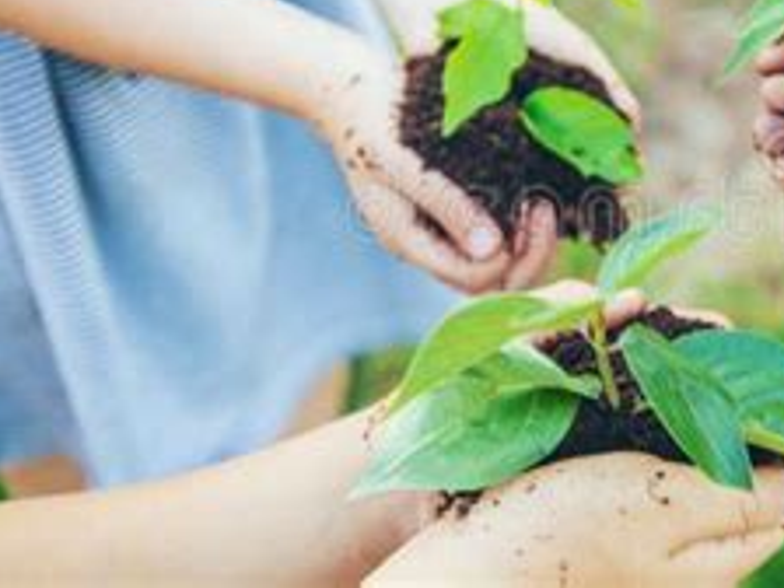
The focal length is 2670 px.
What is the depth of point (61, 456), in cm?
118.3
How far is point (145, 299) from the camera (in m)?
1.12
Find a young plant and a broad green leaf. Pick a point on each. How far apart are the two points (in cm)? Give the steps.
Young plant: at (537, 400), depth ≈ 84.1 cm
Broad green leaf: at (467, 435), depth ≈ 82.8 cm
Difference across the image ≈ 2.3 cm
Depth difference = 84.1 - 82.8 = 1.3 cm
Distance = √(difference across the image² + depth difference²) = √(2.3² + 1.3²) = 2.6 cm
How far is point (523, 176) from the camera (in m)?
0.99
